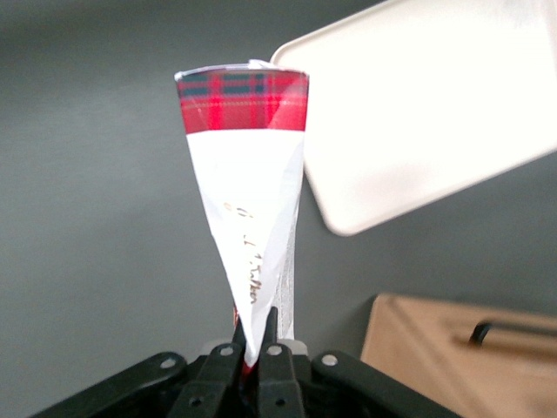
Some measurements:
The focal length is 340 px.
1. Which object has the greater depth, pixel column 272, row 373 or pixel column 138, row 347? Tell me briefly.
That's pixel column 138, row 347.
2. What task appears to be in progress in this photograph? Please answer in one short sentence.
The gripper appears to be holding or moving an object above a grey surface.
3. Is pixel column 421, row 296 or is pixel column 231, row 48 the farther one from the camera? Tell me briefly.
That would be pixel column 421, row 296.
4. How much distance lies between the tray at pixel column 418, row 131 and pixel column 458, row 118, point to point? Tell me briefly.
Close to 2.3 in.
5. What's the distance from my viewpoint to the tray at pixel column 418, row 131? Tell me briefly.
The depth is 18.2 in.
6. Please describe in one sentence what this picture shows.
The picture shows a black gripper holding a white item with a red plaid band over a grey surface, with a white tray-like object and a light brown object with a dark handle nearby.
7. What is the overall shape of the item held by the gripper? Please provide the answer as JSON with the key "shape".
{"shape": "cone"}
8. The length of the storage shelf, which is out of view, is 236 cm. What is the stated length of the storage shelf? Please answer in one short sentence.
The stated length of the storage shelf is 236 cm.
